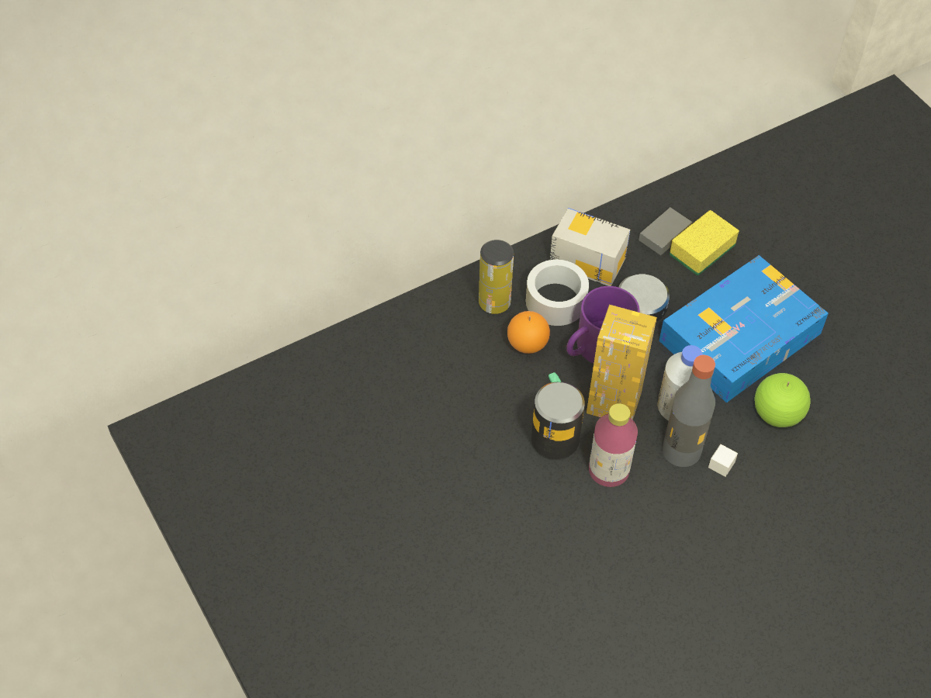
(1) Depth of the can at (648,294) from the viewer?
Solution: 229 centimetres
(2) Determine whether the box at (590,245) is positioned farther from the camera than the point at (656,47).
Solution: Nope
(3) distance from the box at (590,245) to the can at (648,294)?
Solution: 12 centimetres
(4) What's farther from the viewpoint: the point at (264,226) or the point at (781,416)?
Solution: The point at (264,226)
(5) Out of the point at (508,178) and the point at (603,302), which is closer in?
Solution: The point at (603,302)
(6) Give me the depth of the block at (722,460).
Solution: 211 centimetres
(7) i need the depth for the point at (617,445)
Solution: 202 centimetres
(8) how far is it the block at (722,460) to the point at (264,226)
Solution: 169 centimetres
